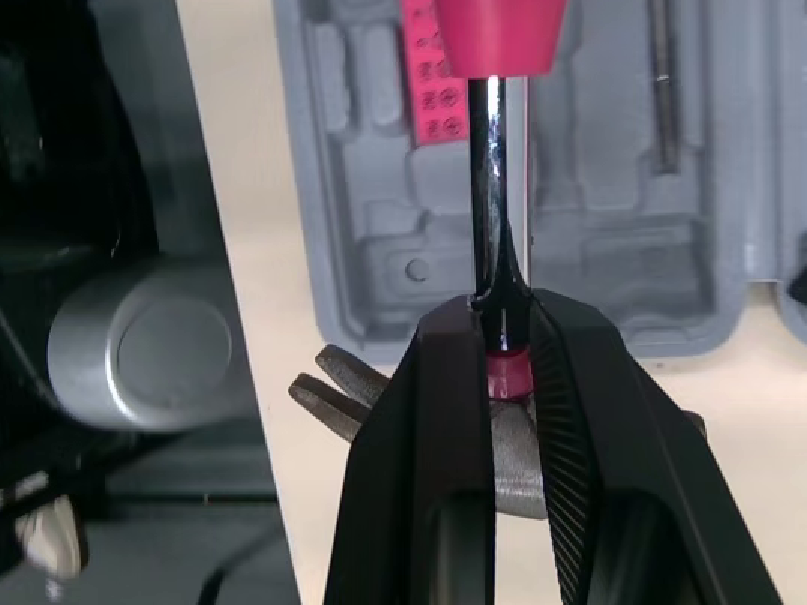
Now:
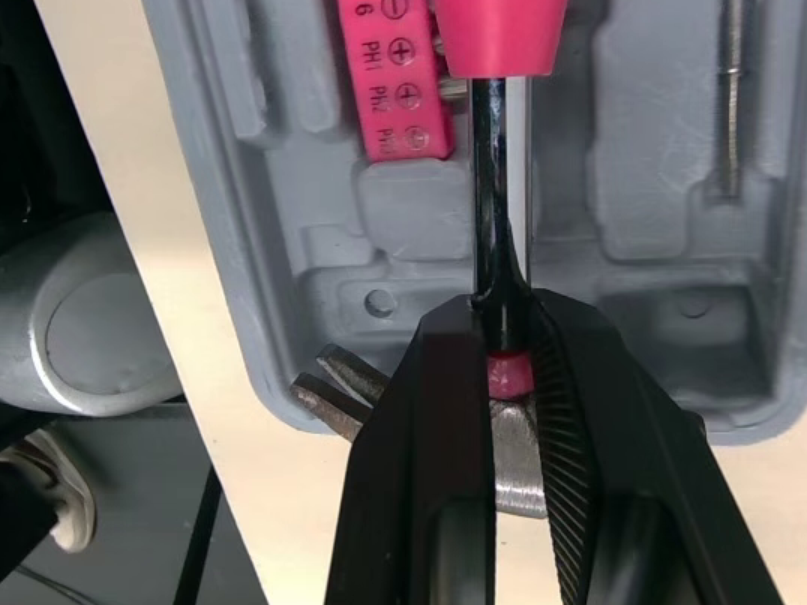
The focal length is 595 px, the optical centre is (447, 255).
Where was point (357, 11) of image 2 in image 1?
[417, 43]
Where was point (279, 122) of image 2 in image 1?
[357, 121]
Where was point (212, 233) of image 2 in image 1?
[303, 197]
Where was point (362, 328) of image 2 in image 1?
[402, 291]
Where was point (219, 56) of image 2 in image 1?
[322, 75]
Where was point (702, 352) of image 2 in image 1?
[661, 286]
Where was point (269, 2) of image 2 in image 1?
[358, 41]
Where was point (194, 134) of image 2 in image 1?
[300, 124]
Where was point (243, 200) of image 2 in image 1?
[327, 175]
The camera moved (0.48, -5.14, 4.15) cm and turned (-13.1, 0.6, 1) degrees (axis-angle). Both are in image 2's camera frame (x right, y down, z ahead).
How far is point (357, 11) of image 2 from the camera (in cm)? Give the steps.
Match in image 1: (417, 43)
Lens distortion: small
With the camera's turn undone = (417, 43) rotated by (13.1, -0.6, -1) degrees = (401, -127)
Shift in y = -127 - 11 = -138 px
Pixels from centre = -127 - 255 = -382 px
Depth = (focal length · move down - pixels from centre · move ahead) / shift = (595 · (-5.14) - (-382) · 4.15) / (-138) = (-3058.3 - (-1585.3)) / (-138) = -1473 / (-138) = 10.7 cm
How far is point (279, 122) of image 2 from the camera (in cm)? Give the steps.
Match in image 1: (357, 121)
Lens distortion: small
With the camera's turn undone = (357, 121) rotated by (13.1, -0.6, -1) degrees = (339, -31)
Shift in y = -31 - 122 = -153 px
Pixels from centre = -31 - 255 = -286 px
Depth = (focal length · move down - pixels from centre · move ahead) / shift = (595 · (-5.14) - (-286) · 4.15) / (-153) = (-3058.3 - (-1186.9)) / (-153) = -1871.4 / (-153) = 12.2 cm
